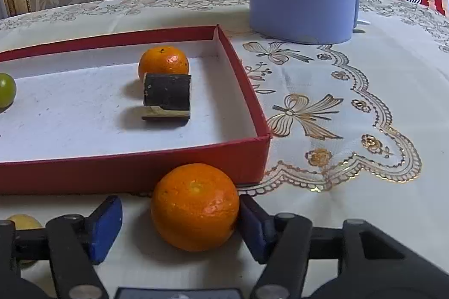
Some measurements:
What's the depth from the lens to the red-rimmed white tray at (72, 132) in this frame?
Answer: 23.7 cm
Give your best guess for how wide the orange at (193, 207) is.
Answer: 3.6 cm
